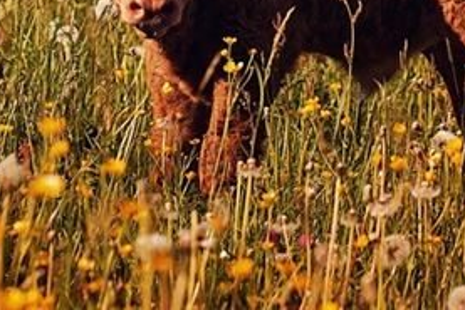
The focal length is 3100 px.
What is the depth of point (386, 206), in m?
7.090
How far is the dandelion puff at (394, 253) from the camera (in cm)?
716.4
